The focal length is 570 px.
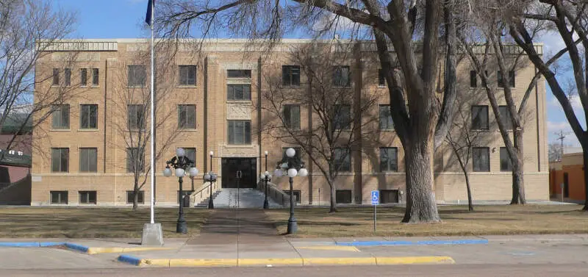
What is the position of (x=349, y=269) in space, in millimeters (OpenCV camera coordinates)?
(1281, 3019, 13086)

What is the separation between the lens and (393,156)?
48.4m

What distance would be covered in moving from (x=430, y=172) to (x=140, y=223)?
41.3 ft

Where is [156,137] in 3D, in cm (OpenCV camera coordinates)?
(-1048, -11, 4312)

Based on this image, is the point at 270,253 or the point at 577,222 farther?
the point at 577,222

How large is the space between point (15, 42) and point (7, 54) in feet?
2.35

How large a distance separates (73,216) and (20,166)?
33.3 meters

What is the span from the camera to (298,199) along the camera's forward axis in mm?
47656

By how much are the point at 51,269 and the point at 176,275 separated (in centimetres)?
335

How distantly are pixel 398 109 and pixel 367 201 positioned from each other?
24949 mm

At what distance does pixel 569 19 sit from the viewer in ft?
96.3

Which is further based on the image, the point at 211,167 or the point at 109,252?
the point at 211,167

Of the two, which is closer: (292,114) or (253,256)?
(253,256)

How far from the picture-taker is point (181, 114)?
47.8m

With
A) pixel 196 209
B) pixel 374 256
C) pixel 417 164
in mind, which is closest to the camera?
pixel 374 256

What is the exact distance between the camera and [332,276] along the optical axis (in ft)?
38.8

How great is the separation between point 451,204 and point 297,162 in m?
25.3

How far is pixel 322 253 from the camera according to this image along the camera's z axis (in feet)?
50.0

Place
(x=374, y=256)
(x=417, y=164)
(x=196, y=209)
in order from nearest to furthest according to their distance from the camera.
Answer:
(x=374, y=256)
(x=417, y=164)
(x=196, y=209)

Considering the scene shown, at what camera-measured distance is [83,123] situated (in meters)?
48.0

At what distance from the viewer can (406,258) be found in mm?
14242

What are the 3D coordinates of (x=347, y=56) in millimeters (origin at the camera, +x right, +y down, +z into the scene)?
(3994, -6114, 42500)

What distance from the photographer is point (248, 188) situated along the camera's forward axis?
48.9 meters
